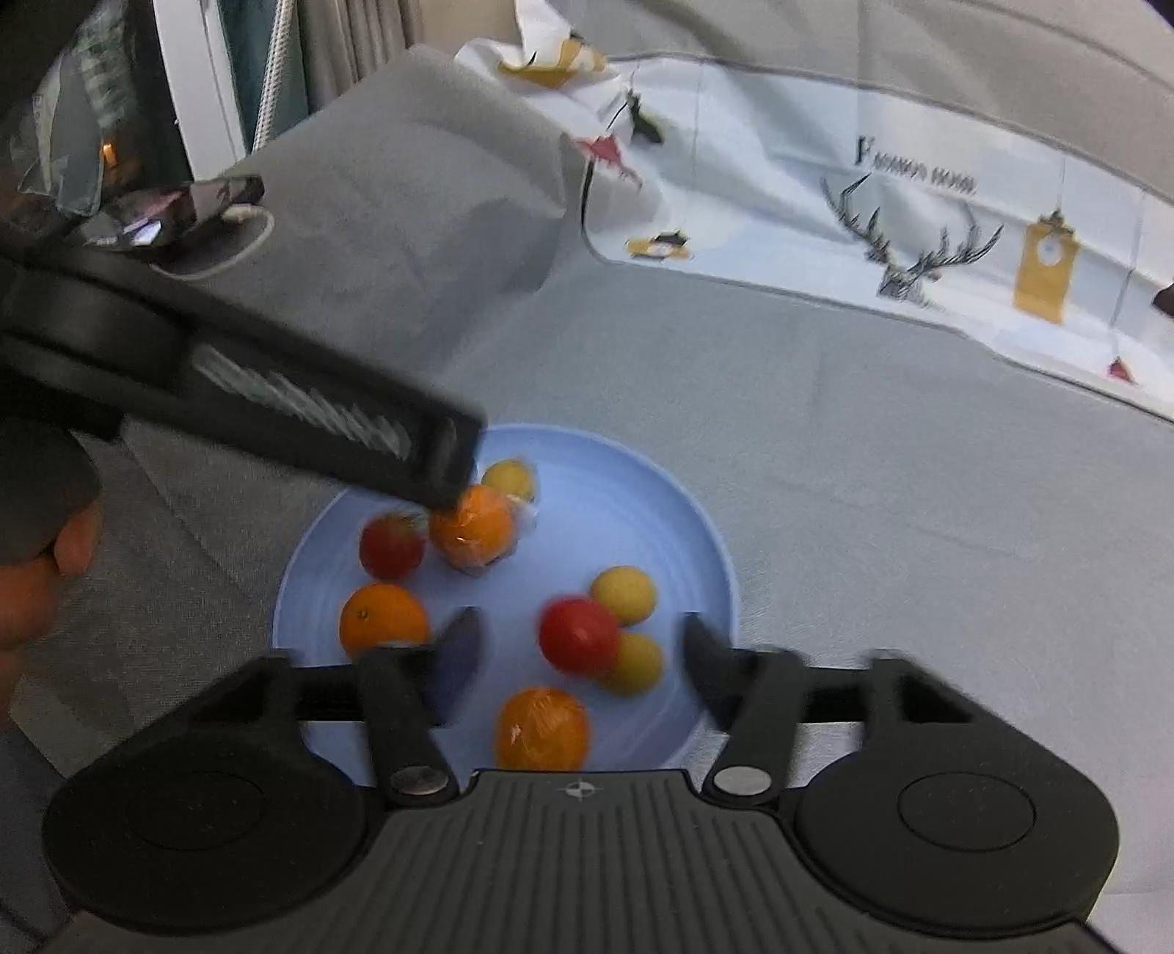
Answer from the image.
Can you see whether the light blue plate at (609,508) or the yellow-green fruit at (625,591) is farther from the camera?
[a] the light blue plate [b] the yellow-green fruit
a
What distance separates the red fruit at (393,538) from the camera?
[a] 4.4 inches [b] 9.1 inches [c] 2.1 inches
b
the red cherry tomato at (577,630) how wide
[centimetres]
3.0 centimetres
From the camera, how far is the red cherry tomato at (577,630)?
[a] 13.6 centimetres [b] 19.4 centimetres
b
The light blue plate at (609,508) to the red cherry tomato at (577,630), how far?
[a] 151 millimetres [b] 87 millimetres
b
